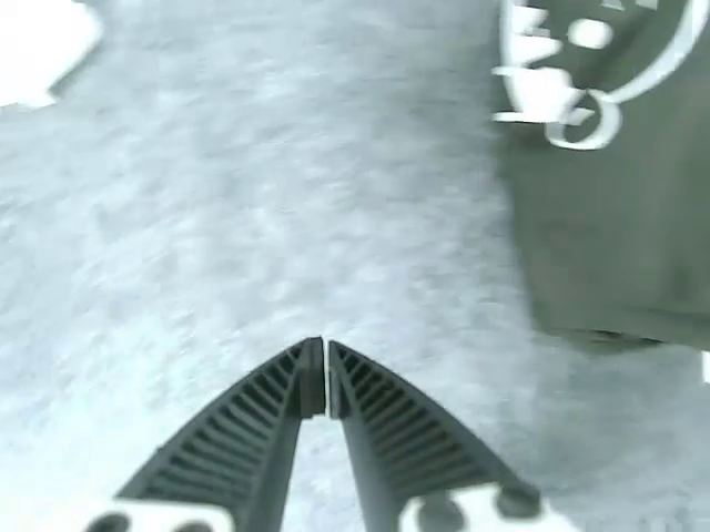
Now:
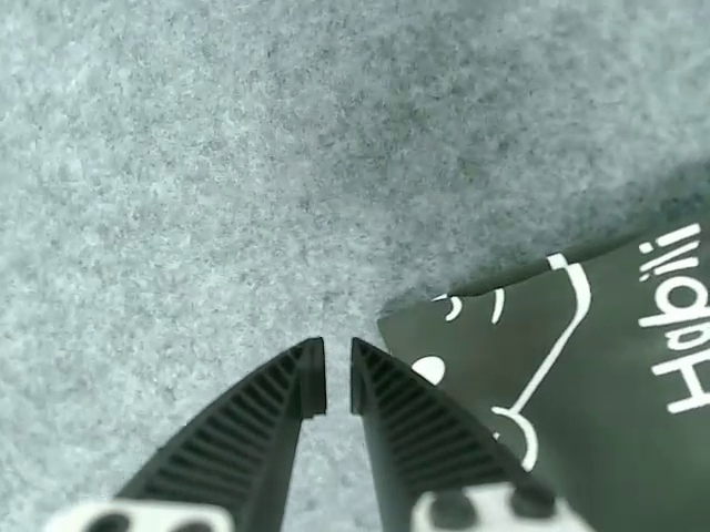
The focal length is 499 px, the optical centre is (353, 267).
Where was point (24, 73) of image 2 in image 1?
out of view
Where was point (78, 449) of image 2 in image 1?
[180, 92]
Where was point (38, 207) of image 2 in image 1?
out of view
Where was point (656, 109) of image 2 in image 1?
out of view
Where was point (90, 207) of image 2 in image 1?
out of view
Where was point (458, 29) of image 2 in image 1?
out of view
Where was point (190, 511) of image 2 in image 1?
on the gripper
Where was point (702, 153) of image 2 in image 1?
out of view
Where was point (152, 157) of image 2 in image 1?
out of view
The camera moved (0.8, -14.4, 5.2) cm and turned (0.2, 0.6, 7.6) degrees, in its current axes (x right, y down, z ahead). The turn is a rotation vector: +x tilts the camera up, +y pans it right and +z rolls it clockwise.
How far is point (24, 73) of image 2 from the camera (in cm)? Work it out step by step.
Same point in image 1: out of view, so can't triangulate
Depth by eye ≈ 17.8 cm
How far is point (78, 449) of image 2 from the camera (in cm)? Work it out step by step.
Same point in image 1: (180, 92)
Lens distortion: small
With the camera's turn undone = (180, 92) rotated by (-0.2, -0.6, -7.6) degrees = (153, 118)
Disparity in y = 118 - 449 = -331 px
Pixels from centre = 118 - 267 = -149 px
Depth = (focal length * move down - pixels from centre * move ahead) / disparity = (499 * (-14.4) - (-149) * 5.2) / (-331) = (-7185.6 - (-774.8)) / (-331) = -6410.8 / (-331) = 19.4 cm
